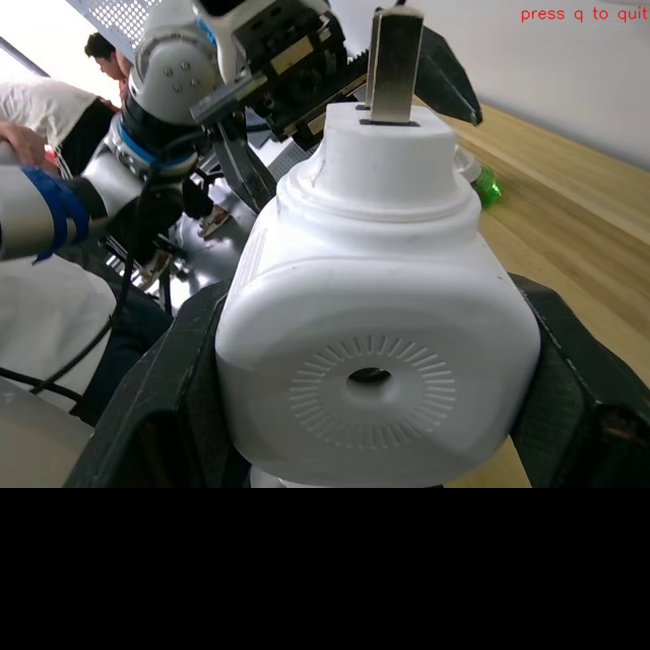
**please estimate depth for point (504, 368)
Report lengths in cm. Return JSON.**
{"value_cm": 6.7}

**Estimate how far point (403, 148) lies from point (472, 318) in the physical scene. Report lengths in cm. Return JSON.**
{"value_cm": 2.9}

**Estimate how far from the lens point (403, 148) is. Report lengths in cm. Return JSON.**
{"value_cm": 6.1}

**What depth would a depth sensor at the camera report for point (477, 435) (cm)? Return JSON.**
{"value_cm": 7.5}

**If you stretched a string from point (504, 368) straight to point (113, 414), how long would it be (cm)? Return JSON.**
{"value_cm": 6.3}

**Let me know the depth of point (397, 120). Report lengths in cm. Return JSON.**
{"value_cm": 6.8}

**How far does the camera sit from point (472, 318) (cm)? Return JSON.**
{"value_cm": 6.3}

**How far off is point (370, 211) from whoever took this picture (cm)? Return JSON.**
{"value_cm": 6.3}

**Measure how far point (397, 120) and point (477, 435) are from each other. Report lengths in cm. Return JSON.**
{"value_cm": 6.0}

